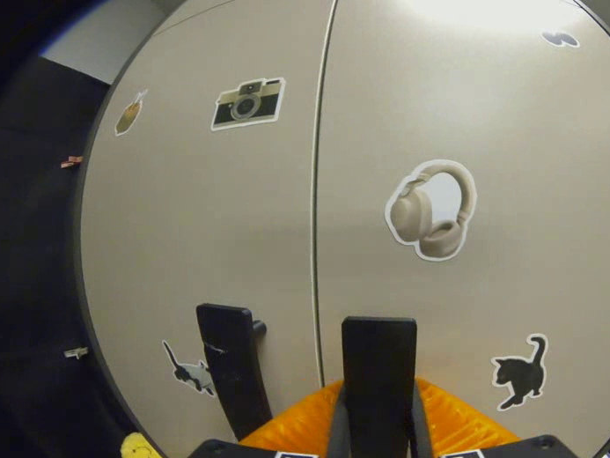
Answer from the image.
Next: the point at (156, 165) or the point at (415, 410), which is closer to the camera? Use a full sentence.
=> Between the point at (156, 165) and the point at (415, 410), the lens is nearest to the point at (415, 410).
Say whether the point at (207, 105) sits closer to the lens than the point at (597, 221) does.
=> No
please estimate depth for the point at (385, 361)
Use a full sentence.
=> The depth at the point at (385, 361) is 10cm.
Depth estimate for the point at (507, 384), please. Use a full sentence.
=> Seen from the camera, the point at (507, 384) lies at a depth of 10cm.
